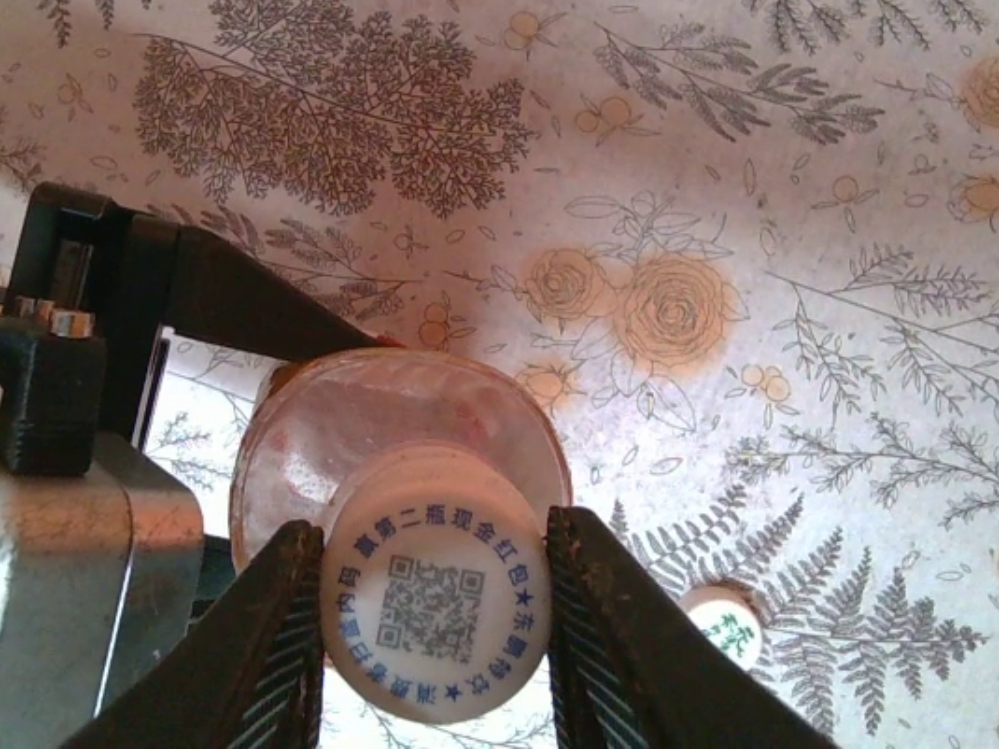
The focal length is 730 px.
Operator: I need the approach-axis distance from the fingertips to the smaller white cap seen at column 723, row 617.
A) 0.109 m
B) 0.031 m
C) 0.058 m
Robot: A) 0.109 m
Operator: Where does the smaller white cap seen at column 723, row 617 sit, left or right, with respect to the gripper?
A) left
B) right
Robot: B) right
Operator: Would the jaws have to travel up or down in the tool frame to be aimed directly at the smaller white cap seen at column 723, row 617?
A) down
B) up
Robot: A) down
